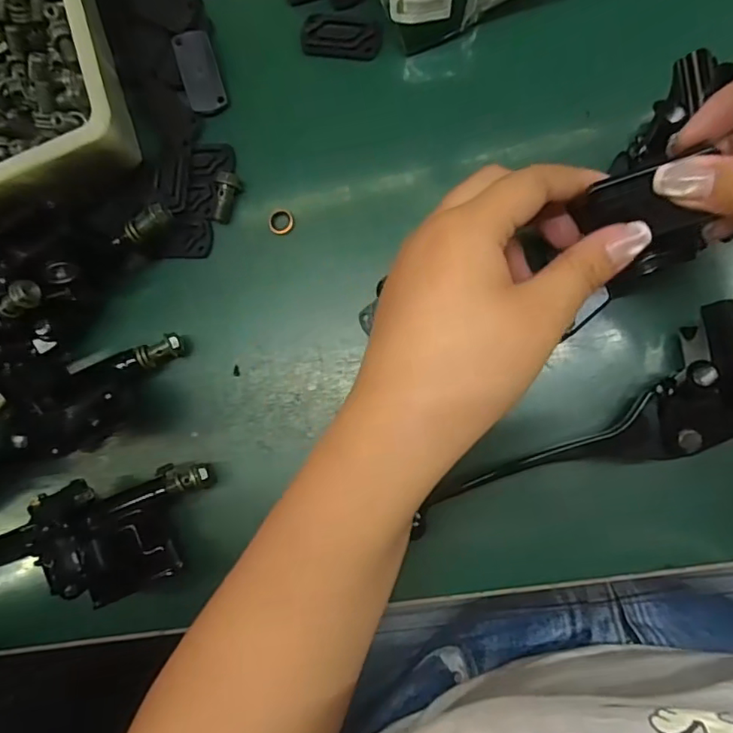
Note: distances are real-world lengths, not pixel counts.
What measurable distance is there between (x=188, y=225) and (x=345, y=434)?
0.654 feet

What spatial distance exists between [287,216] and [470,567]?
0.333 metres

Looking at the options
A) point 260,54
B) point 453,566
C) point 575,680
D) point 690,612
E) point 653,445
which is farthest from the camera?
point 453,566

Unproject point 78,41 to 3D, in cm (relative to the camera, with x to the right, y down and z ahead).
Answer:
(-14.9, -16.8, 28.9)

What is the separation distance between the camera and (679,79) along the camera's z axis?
271mm

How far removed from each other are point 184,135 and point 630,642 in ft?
1.250

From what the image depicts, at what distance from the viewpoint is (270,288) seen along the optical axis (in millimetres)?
351

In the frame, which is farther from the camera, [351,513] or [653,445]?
[653,445]

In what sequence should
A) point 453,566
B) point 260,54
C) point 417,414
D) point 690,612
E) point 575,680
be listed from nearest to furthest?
1. point 417,414
2. point 575,680
3. point 690,612
4. point 260,54
5. point 453,566

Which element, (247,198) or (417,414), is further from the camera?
(247,198)

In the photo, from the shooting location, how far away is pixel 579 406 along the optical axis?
310 mm

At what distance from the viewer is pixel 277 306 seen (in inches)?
13.77

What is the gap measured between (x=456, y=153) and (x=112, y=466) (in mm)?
304

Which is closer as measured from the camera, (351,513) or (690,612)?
(351,513)

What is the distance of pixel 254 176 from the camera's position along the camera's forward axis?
1.154ft

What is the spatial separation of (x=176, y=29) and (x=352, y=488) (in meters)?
0.304

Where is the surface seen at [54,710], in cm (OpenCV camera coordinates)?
(-19.6, 21.6, 35.3)

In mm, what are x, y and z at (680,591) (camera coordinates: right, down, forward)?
(182, 131, 330)

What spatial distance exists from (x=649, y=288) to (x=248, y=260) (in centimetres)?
26.9

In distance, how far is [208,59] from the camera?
13.54 inches

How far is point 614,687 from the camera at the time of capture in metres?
0.244

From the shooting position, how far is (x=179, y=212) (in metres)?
0.341

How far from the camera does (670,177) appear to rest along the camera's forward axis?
209mm
